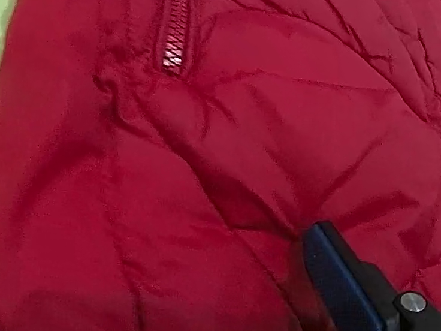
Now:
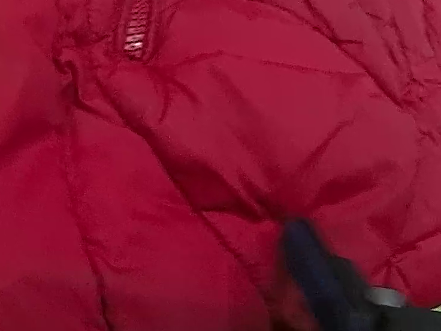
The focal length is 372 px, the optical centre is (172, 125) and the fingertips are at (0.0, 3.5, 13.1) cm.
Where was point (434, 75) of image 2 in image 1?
out of view
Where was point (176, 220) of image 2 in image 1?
[213, 242]
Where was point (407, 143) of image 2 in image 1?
[432, 159]
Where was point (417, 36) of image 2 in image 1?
out of view
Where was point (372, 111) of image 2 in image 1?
[401, 129]
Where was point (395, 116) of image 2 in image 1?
[421, 132]
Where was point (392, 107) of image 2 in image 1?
[419, 123]
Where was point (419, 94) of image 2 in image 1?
out of view
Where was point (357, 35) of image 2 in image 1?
[385, 50]
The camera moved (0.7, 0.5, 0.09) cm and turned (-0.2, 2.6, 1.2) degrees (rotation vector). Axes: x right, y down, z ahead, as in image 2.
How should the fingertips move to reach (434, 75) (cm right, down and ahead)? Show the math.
In image 1: out of view, so can't triangulate
Depth by eye ≈ 21.6 cm
Right of the camera ≈ 18.8 cm
Down from the camera ≈ -3.6 cm
Offset = (right, down, depth) - fingertips = (18.8, -3.6, 21.6) - (0.0, 3.5, 13.1) = (18.8, -7.1, 8.5) cm
Between the fingers? no
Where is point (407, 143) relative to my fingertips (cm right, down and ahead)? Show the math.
In image 1: (432, 159)
Lens distortion: too large to triangulate
Depth by eye ≈ 14.6 cm
Right of the camera ≈ 10.8 cm
Down from the camera ≈ 0.8 cm
Offset = (right, down, depth) - fingertips = (10.8, 0.8, 14.6) - (0.0, 3.5, 13.1) = (10.8, -2.7, 1.5) cm
Between the fingers? no
